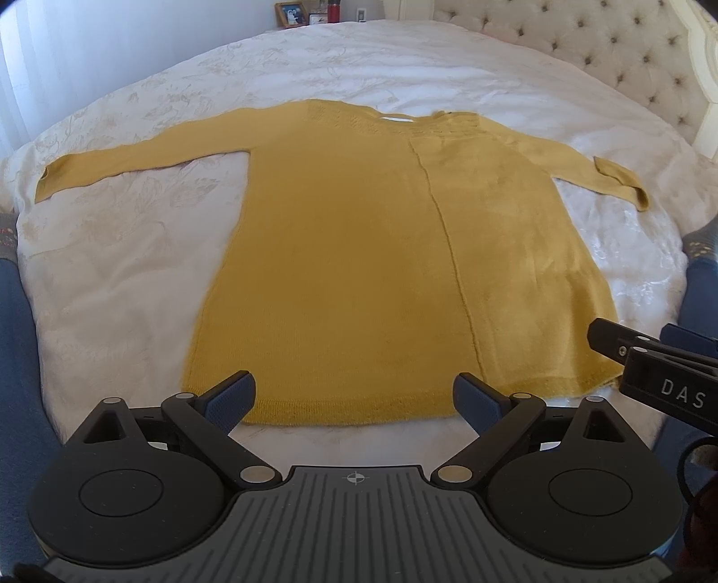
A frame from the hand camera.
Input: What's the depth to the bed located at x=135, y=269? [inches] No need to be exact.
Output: Its depth is about 11 in.
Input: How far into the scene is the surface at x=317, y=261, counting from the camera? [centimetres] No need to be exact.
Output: The depth is 28 cm.
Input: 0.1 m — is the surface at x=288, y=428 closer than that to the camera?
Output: No.
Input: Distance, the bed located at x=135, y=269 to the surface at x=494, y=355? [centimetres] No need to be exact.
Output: Somewhere around 33 cm.
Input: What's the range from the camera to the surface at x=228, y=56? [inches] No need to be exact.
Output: About 24 in from the camera.
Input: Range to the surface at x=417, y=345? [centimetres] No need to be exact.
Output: 24 cm from the camera.
